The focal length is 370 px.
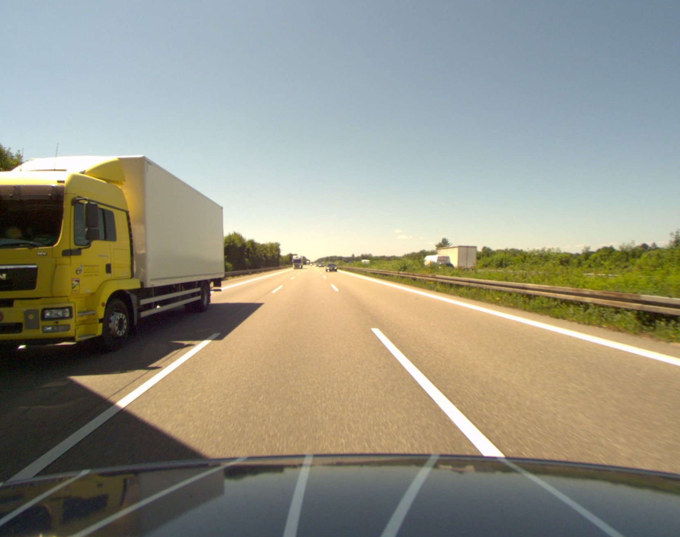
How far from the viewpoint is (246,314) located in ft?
39.7

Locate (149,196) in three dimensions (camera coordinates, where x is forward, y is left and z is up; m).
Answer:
(8.01, 4.33, 1.61)

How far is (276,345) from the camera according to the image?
748 centimetres

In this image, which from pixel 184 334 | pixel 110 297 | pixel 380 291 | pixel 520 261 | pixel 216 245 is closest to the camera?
pixel 110 297

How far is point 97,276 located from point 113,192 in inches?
96.5

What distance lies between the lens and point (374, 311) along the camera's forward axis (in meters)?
12.3

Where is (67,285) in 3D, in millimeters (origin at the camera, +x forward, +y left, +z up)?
(5445, 4275, -265)

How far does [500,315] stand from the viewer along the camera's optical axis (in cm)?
1084

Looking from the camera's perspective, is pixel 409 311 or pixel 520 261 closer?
pixel 409 311

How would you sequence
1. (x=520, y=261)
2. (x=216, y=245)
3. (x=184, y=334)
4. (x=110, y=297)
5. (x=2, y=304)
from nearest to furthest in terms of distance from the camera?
(x=2, y=304), (x=110, y=297), (x=184, y=334), (x=216, y=245), (x=520, y=261)

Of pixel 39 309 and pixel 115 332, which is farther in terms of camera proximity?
pixel 115 332

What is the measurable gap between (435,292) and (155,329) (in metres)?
13.1

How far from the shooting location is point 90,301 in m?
5.95

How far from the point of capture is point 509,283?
13344mm

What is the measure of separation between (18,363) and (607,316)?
12.5m

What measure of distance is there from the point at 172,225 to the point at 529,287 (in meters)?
10.3

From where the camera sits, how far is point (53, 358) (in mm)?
6623

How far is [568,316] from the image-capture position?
9.49 meters

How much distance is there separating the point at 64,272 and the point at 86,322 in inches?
35.1

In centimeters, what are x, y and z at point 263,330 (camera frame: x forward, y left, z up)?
(925, 200, -155)

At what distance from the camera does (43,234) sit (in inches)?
259

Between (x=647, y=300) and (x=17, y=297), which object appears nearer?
(x=17, y=297)

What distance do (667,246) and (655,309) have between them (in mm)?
39359
